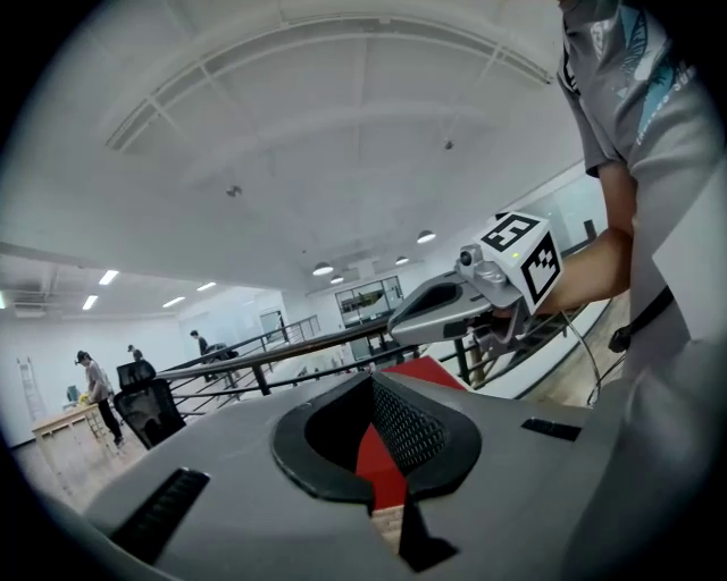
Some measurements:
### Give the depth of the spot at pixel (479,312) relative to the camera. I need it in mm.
Depth: 163 mm.

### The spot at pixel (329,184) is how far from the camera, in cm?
329.4 cm or so.

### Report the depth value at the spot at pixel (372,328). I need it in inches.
Depth: 45.9 in.

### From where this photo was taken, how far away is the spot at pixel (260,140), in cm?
Somewhere near 181.2 cm.

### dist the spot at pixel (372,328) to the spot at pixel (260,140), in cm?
299.3 cm

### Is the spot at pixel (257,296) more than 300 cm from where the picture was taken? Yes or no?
yes

